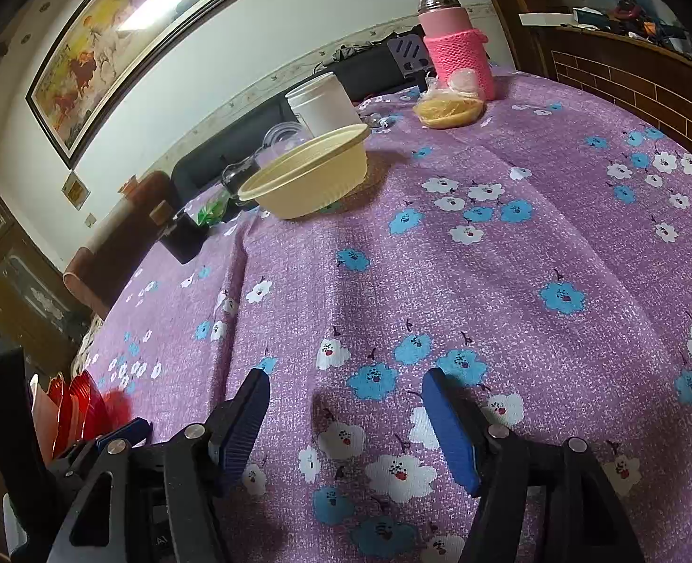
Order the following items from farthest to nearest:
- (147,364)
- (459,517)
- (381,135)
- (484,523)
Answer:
(381,135)
(147,364)
(459,517)
(484,523)

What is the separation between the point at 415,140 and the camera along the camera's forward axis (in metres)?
0.293

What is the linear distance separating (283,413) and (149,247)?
64.15 inches

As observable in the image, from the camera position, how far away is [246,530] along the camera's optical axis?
0.323 ft

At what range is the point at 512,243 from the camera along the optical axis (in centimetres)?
14.8

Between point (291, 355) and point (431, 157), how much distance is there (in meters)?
0.216

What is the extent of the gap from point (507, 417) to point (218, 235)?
0.383 m

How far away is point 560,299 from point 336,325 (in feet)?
0.402

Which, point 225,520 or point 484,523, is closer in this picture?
point 484,523

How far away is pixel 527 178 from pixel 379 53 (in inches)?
52.98

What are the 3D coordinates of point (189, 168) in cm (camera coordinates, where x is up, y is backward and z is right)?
(66.0, -140.0, -89.7)

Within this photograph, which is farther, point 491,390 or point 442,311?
point 442,311

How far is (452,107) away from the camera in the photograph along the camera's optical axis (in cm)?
27.4

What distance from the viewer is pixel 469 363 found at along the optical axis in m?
0.117

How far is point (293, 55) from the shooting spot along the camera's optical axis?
46.80 inches

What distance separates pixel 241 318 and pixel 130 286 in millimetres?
418

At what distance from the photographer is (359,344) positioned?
0.149 meters

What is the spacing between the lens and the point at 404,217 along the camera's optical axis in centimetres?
19.9

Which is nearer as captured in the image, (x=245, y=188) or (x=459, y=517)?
(x=459, y=517)

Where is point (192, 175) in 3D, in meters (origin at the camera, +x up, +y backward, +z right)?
(0.616, -1.405, -0.870)

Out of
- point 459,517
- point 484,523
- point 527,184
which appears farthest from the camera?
point 527,184

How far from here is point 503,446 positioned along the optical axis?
0.064 meters

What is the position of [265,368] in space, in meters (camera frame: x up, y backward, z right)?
(-0.054, -0.170, -0.050)
